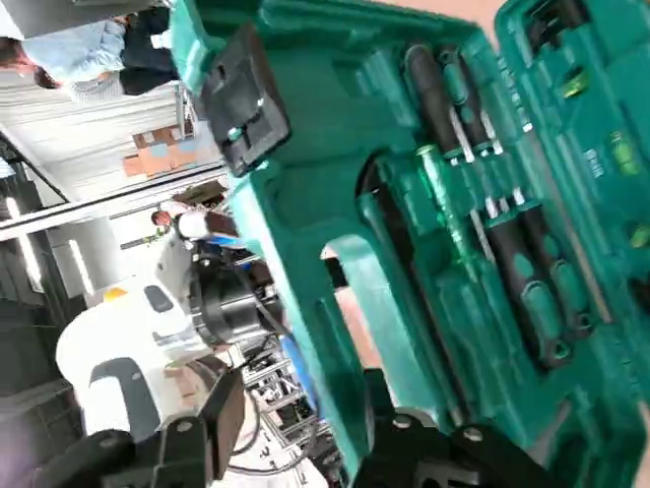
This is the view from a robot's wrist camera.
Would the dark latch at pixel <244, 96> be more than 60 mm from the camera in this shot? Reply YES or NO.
YES
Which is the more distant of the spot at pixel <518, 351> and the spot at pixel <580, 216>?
the spot at pixel <580, 216>
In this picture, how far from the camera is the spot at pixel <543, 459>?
218 mm
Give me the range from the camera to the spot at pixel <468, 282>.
209 mm
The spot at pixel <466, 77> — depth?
237 mm
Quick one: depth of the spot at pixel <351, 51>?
208 mm
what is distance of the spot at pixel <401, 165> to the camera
209 mm
